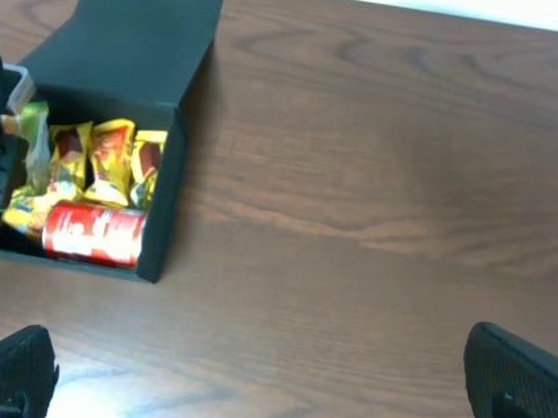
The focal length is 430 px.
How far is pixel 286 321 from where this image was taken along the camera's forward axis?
18.42 inches

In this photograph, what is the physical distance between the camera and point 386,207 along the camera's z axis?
51.3cm

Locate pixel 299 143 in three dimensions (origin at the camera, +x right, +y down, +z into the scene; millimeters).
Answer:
(24, -81, 530)

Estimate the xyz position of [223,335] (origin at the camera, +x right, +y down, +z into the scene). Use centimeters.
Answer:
(-6.1, 13.7, 45.9)

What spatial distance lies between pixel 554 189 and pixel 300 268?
0.324m

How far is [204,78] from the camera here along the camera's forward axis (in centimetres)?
55.0

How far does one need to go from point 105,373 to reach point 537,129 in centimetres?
58.9

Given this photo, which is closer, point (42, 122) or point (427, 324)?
point (42, 122)

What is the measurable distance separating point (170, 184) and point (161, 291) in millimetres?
119

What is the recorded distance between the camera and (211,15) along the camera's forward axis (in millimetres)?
578

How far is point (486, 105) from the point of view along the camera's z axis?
56.2cm

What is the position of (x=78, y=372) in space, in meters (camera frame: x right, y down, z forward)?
(-0.212, 0.173, 0.439)

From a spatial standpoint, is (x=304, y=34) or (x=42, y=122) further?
(x=304, y=34)

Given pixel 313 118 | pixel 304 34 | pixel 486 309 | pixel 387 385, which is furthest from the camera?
pixel 304 34

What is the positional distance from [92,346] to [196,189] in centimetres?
20.7

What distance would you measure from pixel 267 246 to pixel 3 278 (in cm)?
30.1

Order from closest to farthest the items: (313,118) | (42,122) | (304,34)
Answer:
(42,122) → (313,118) → (304,34)

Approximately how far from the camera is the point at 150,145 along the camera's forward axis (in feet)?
1.592

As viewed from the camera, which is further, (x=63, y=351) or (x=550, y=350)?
(x=550, y=350)

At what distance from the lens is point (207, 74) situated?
0.552 meters

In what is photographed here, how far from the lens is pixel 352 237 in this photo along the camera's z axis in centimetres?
50.0

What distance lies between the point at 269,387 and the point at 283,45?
425mm

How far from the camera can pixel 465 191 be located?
52.5cm
